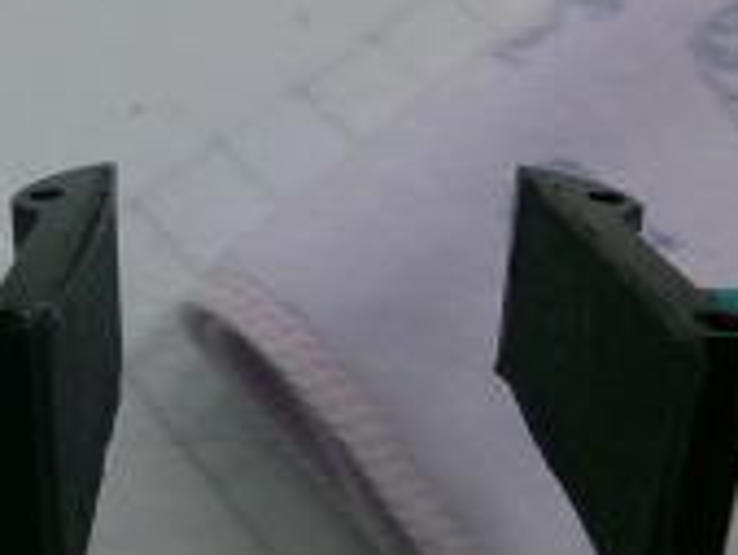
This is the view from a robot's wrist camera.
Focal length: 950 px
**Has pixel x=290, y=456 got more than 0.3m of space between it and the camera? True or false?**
False.

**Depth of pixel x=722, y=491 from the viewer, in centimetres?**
About 8cm.

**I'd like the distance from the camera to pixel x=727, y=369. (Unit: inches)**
Its depth is about 3in.

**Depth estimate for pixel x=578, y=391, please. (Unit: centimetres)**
I'd estimate 9cm.

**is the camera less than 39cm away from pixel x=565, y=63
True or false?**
True.

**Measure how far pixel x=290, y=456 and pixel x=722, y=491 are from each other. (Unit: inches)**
Best guess: 3in.

